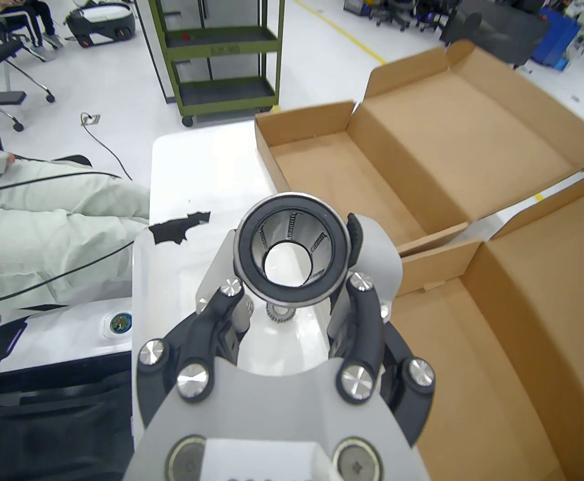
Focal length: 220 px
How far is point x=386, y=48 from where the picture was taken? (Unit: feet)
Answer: Roughly 7.3 feet.
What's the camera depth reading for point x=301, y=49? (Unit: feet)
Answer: 6.8 feet from the camera.
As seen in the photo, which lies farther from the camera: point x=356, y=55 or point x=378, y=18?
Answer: Point x=378, y=18 is further away.
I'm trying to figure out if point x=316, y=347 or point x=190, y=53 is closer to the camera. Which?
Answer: Pretty sure it's point x=316, y=347.
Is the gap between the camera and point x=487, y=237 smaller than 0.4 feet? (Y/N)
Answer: N
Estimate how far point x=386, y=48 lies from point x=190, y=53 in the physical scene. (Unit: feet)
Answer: I'd say 7.2 feet.
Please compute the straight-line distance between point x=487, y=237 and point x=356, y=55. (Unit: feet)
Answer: Straight line: 8.3 feet.
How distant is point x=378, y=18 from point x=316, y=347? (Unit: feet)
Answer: approx 13.2 feet
